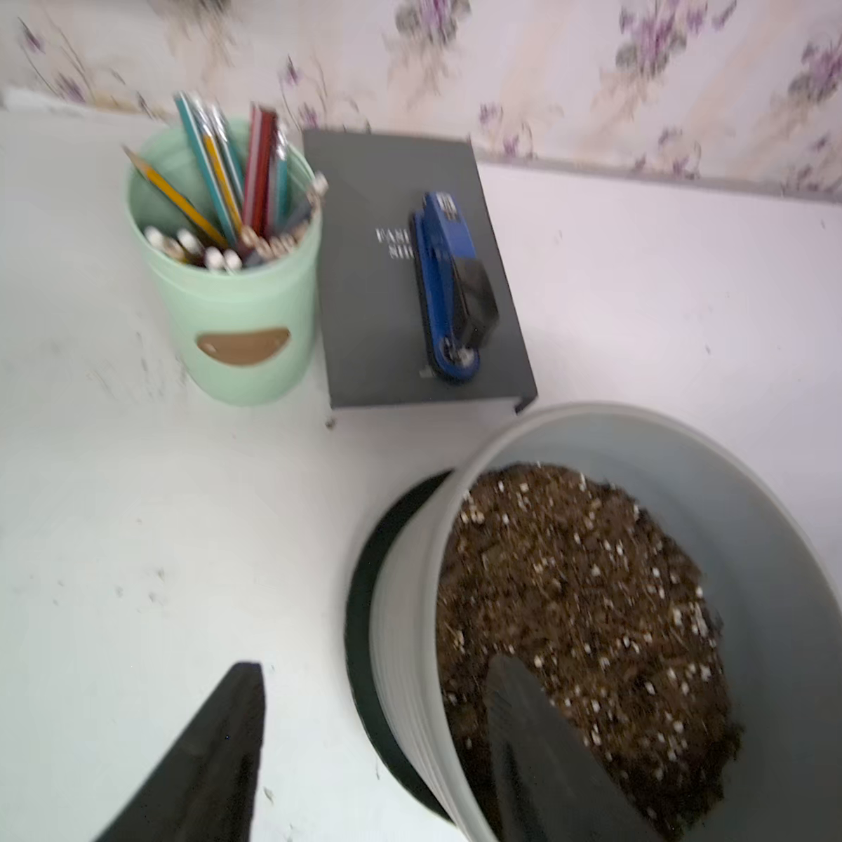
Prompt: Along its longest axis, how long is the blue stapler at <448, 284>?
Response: Approximately 14.9 cm

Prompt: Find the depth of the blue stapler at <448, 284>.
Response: Approximately 36.1 cm

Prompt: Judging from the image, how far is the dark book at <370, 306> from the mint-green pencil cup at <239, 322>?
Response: Approximately 13.5 cm

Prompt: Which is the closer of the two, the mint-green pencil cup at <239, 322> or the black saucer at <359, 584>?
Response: The mint-green pencil cup

